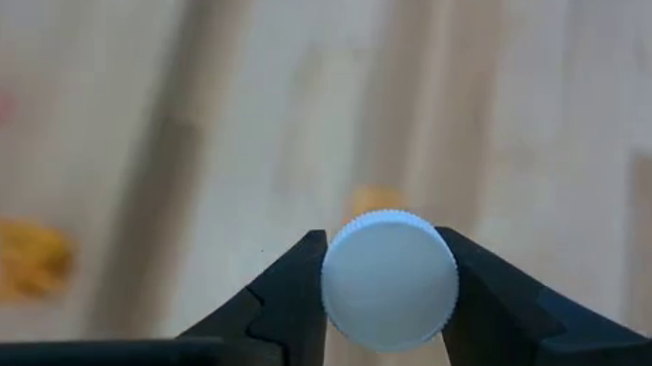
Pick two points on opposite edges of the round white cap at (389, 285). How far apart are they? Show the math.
Real span ≈ 2.7 cm
Edge pixels: (389, 210), (389, 351)
Span in the image = 351 - 210 = 141 px
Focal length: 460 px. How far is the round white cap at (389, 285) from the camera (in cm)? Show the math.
Distance from the camera = focal length * real span / span in the image = 460 * 2.7 / 141 = 8.8 cm
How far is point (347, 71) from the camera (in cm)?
30.3
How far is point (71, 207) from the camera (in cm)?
24.3
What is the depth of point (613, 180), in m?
0.28
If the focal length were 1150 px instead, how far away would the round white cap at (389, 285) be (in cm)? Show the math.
Distance from the camera = focal length * real span / span in the image = 1150 * 2.7 / 141 = 22.0 cm
